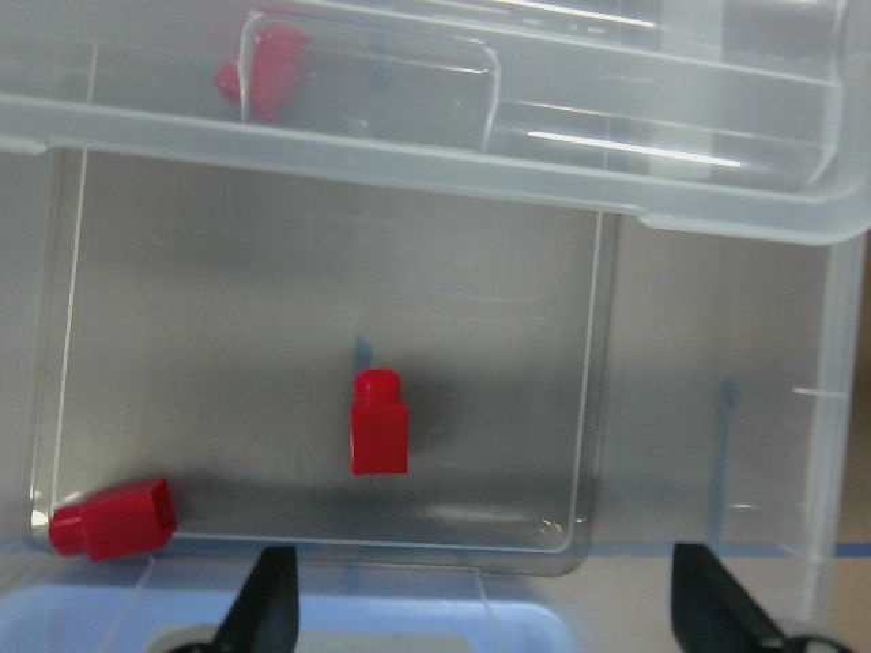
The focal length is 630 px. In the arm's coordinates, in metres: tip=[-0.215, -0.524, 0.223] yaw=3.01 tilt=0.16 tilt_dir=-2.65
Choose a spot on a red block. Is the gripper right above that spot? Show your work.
Red block: pixel (380, 422)
Going straight down, the gripper lands at: (412, 419)
Error right in the image: about -0.021 m
Error up in the image: about 0.004 m
Image right, in the arm's axes = (cos(yaw), sin(yaw)) = (cos(3.01), sin(3.01)) = (-0.991, 0.131)
Image up, in the arm's axes = (-sin(yaw), cos(yaw)) = (-0.131, -0.991)
Move = error right * image right + error up * image up = -0.021 * (-0.991, 0.131) + 0.004 * (-0.131, -0.991) = (0.020, -0.007) m
Goal = tip + move = (-0.215, -0.524) + (0.020, -0.007) = (-0.195, -0.531) m
Distance to move = sqrt(0.020^2 + (-0.007)^2) = 0.021 m
Lined up (within 0.02 m)? 0.021 >= 0.02, so no
